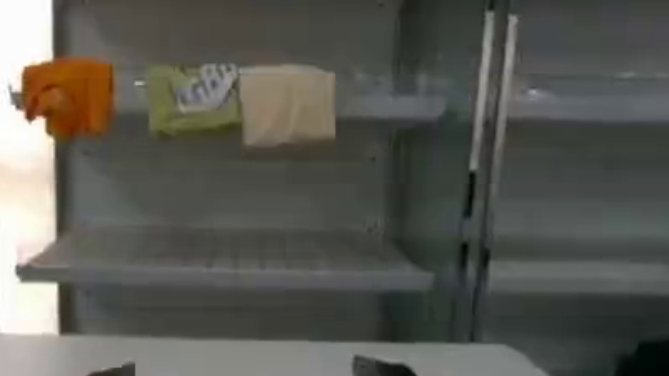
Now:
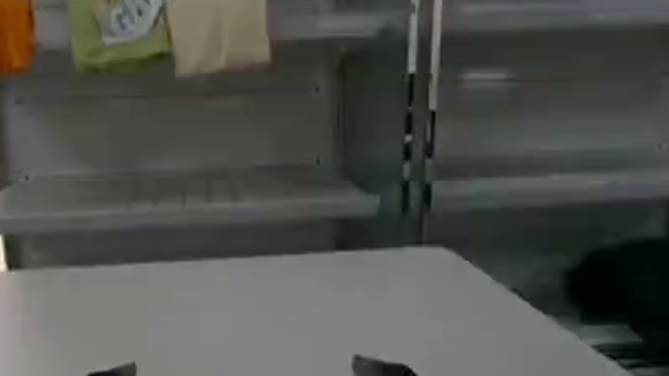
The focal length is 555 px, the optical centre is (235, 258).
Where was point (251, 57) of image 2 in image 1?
[316, 133]
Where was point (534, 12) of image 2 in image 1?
[598, 106]
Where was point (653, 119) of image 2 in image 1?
out of view
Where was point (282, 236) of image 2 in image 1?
[329, 301]
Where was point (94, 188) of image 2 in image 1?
[151, 242]
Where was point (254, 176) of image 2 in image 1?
[307, 242]
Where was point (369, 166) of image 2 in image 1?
[423, 242]
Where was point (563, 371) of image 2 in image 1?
out of view
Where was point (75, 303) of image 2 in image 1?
out of view
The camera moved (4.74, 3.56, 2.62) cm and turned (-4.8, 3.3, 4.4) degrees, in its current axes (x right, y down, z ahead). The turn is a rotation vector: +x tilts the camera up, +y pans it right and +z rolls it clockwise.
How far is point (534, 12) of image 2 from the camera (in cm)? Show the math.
In image 1: (598, 106)
Lens distortion: small
With the camera's turn undone = (598, 106) rotated by (4.8, -3.3, -4.4) degrees = (549, 35)
Shift in y = 35 − 12 = 23 px
Pixels from centre = 35 − 258 = -223 px
Depth = (focal length × move down − pixels from centre × move ahead) ÷ shift = (555 × 3.56 − (-223) × 2.62) ÷ 23 = (1975.8 − (-584.26)) ÷ 23 = 2560.06 ÷ 23 = 111.3 cm
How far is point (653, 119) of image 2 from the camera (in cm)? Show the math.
In image 1: out of view, so can't triangulate
Estimated depth ≈ 153.7 cm
